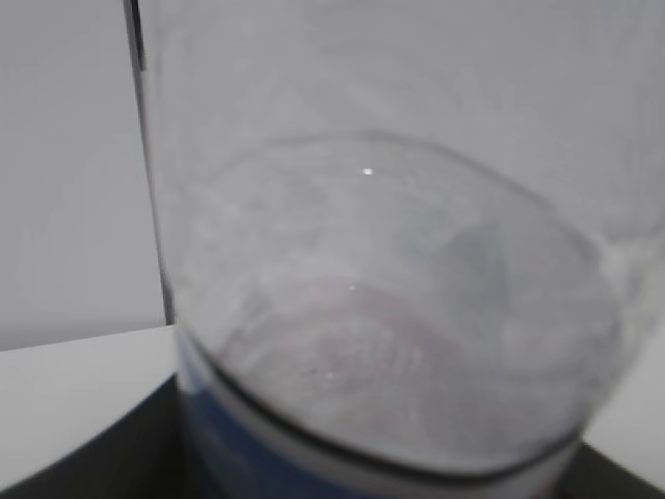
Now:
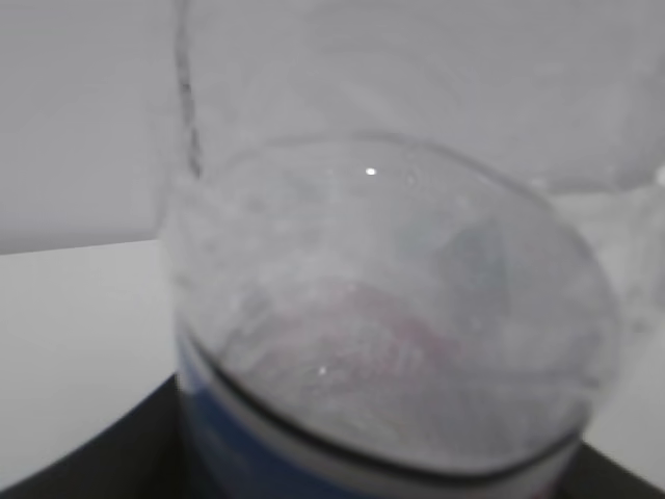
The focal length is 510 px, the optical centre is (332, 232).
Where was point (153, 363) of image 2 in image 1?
hidden
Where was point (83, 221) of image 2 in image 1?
[61, 315]
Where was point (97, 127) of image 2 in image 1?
[76, 227]
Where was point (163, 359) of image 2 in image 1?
hidden
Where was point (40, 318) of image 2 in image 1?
[18, 422]
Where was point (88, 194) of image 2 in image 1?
[66, 290]
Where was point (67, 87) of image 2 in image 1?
[47, 193]
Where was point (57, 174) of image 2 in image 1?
[36, 272]
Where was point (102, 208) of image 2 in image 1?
[79, 301]
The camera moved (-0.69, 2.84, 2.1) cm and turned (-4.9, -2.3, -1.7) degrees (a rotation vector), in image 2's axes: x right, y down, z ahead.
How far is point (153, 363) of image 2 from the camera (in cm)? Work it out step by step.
In image 1: hidden, so can't triangulate
Depth by eye ≈ 24.8 cm
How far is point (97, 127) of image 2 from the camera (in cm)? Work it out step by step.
In image 1: (76, 227)
Lens distortion: small
Corrected for the turn = (76, 227) rotated by (4.9, 2.3, 1.7) degrees = (101, 177)
Shift in y = 177 - 127 = 50 px
Pixels from centre = 177 - 232 = -55 px
Depth = (focal length * move down - pixels from centre * move ahead) / shift = (510 * 2.84 - (-55) * 2.1) / 50 = (1448.4 - (-115.5)) / 50 = 1563.9 / 50 = 31.3 cm
